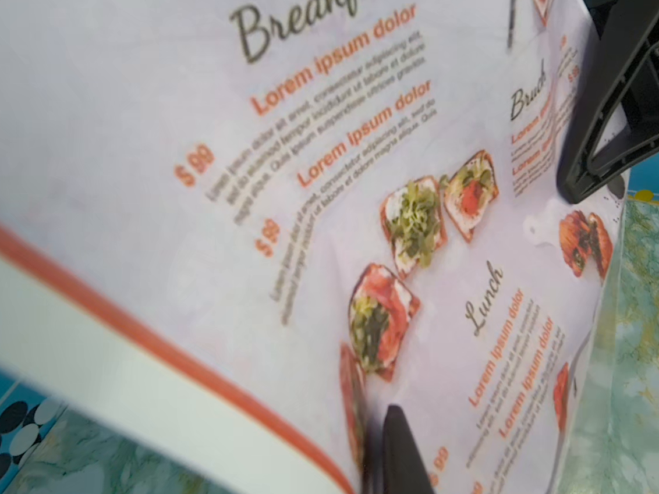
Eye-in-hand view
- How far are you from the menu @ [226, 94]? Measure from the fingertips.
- 0.078 metres.
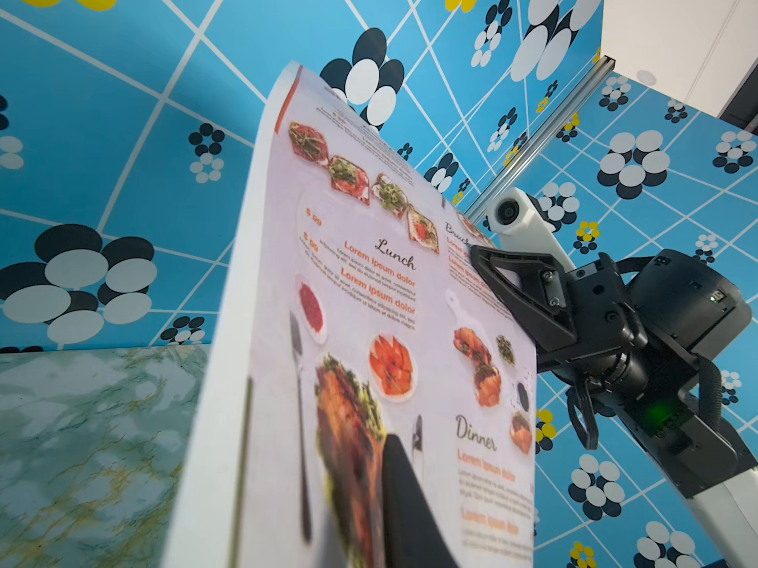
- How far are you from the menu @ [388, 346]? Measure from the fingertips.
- 0.045 metres.
